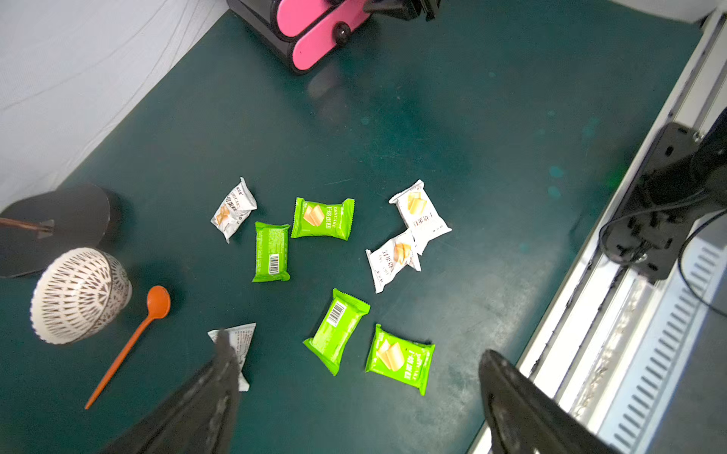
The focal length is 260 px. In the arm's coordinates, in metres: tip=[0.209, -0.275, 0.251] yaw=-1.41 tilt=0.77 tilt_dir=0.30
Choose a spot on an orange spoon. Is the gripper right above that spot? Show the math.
Orange spoon: at (157, 297)
Going straight down, the gripper lands at: (384, 318)
Offset right in the picture: about -0.311 m
Offset up in the picture: about 0.026 m
Picture right, in the arm's axes = (cos(yaw), sin(yaw)) = (cos(-1.41), sin(-1.41)) = (0.160, -0.987)
Picture up, in the arm's axes = (-sin(yaw), cos(yaw)) = (0.987, 0.160)
Move = offset right * picture right + offset up * picture up = -0.311 * (0.160, -0.987) + 0.026 * (0.987, 0.160) = (-0.024, 0.311) m
Target = tip + move = (0.209, -0.275) + (-0.024, 0.311) = (0.185, 0.036) m
Length of the move = sqrt((-0.024)^2 + 0.311^2) = 0.312 m
Lined up (within 0.02 m)? 0.312 >= 0.02, so no
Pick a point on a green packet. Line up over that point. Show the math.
Green packet: at (326, 344)
Going straight down, the gripper lands at: (384, 318)
Offset right in the picture: about -0.070 m
Offset up in the picture: about -0.026 m
Picture right, in the arm's axes = (cos(yaw), sin(yaw)) = (cos(-1.41), sin(-1.41)) = (0.160, -0.987)
Picture up, in the arm's axes = (-sin(yaw), cos(yaw)) = (0.987, 0.160)
Move = offset right * picture right + offset up * picture up = -0.070 * (0.160, -0.987) + (-0.026) * (0.987, 0.160) = (-0.037, 0.065) m
Target = tip + move = (0.209, -0.275) + (-0.037, 0.065) = (0.172, -0.210) m
Length of the move = sqrt((-0.037)^2 + 0.065^2) = 0.075 m
Lined up to begin with (within 0.02 m)? 0.075 >= 0.02, so no
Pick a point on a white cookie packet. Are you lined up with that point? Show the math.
White cookie packet: at (420, 215)
Going straight down, the gripper lands at: (384, 318)
Offset right in the picture: about 0.051 m
Offset up in the picture: about 0.123 m
Picture right, in the arm's axes = (cos(yaw), sin(yaw)) = (cos(-1.41), sin(-1.41)) = (0.160, -0.987)
Picture up, in the arm's axes = (-sin(yaw), cos(yaw)) = (0.987, 0.160)
Move = offset right * picture right + offset up * picture up = 0.051 * (0.160, -0.987) + 0.123 * (0.987, 0.160) = (0.130, -0.031) m
Target = tip + move = (0.209, -0.275) + (0.130, -0.031) = (0.339, -0.306) m
Length of the move = sqrt(0.130^2 + (-0.031)^2) = 0.134 m
Lined up (within 0.02 m)? 0.134 >= 0.02, so no
